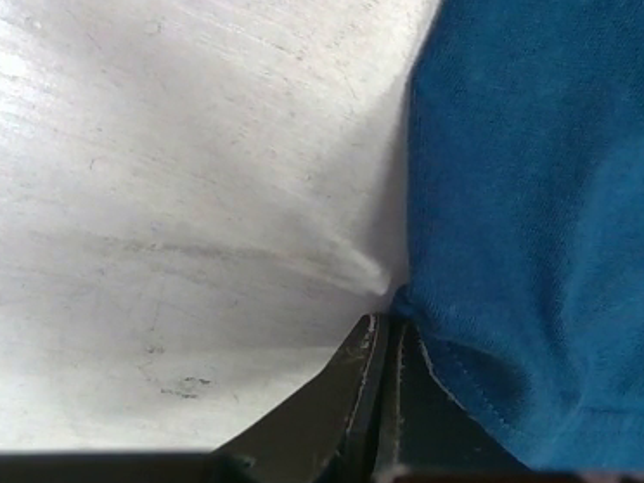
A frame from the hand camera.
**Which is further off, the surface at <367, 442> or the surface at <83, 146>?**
The surface at <83, 146> is the farther one.

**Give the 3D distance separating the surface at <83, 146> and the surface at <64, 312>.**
That's roughly 33 mm.

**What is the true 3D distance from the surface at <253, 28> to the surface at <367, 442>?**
That's roughly 69 mm.

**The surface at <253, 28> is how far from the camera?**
114 mm.

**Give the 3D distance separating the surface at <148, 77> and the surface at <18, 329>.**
Estimated: 53 mm.

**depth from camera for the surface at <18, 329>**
Around 131 mm.

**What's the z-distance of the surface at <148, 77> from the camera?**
Maybe 114 mm.

